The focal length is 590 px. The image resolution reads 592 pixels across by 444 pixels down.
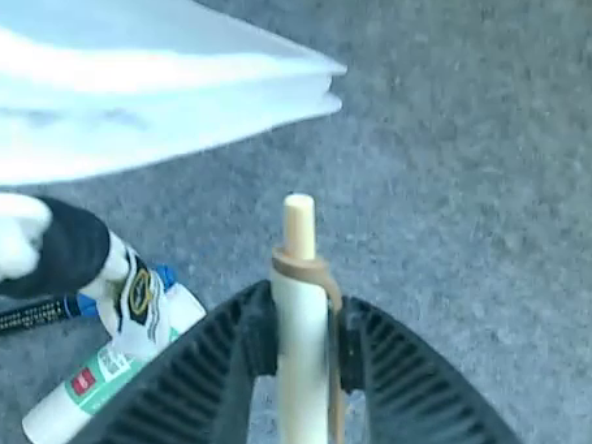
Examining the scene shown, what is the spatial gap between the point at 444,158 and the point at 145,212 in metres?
0.141

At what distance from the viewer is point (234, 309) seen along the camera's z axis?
0.408 ft

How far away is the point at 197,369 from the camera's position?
10.4 cm

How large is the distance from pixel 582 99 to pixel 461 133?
64mm

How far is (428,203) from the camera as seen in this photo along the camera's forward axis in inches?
10.69

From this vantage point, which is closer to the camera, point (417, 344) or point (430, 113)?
point (417, 344)

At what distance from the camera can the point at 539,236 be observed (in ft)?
0.882

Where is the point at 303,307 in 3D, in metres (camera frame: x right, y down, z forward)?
(0.002, 0.018, 0.124)

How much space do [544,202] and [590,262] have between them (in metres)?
0.034

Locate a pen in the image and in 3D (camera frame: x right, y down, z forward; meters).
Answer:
(297,274), at (0.000, 0.011, 0.122)

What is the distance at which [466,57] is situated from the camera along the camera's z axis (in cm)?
28.3

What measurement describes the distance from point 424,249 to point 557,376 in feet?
0.267

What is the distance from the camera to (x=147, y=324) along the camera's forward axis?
235mm

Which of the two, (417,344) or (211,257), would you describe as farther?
(211,257)

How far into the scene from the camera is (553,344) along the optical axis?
261 millimetres

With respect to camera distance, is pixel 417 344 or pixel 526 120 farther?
pixel 526 120

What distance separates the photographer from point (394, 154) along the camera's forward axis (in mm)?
275

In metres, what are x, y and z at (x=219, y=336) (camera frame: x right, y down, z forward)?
(-0.014, 0.022, 0.113)
